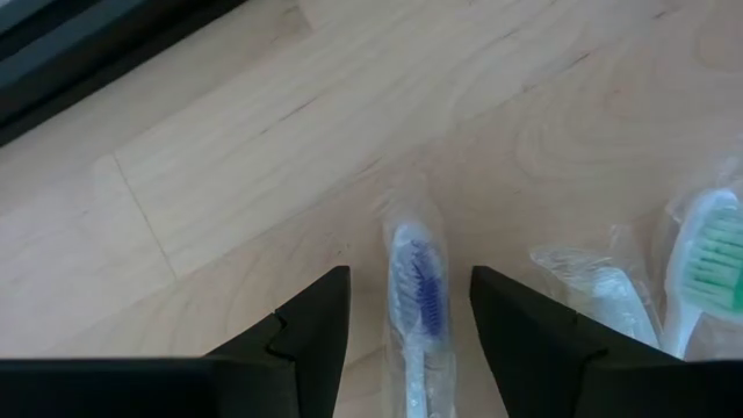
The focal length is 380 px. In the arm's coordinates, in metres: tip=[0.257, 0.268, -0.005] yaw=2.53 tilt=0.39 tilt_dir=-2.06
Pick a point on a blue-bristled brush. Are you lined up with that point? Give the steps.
Blue-bristled brush: pixel (420, 304)
Where the gripper would land: (409, 278)
Error right in the image ≈ 0.004 m
Error up in the image ≈ -0.007 m
Image right, in the arm's axes = (cos(yaw), sin(yaw)) = (cos(2.53), sin(2.53)) = (-0.819, 0.574)
Image up, in the arm's axes = (-sin(yaw), cos(yaw)) = (-0.574, -0.819)
Move = error right × image right + error up × image up = 0.004 × (-0.819, 0.574) + (-0.007) × (-0.574, -0.819) = (0.001, 0.008) m
New position = tip + move = (0.257, 0.268) + (0.001, 0.008) = (0.258, 0.276) m
Distance to move = √(0.001² + 0.008²) = 0.008 m
Lined up (within 0.02 m)? 0.008 < 0.02, so yes
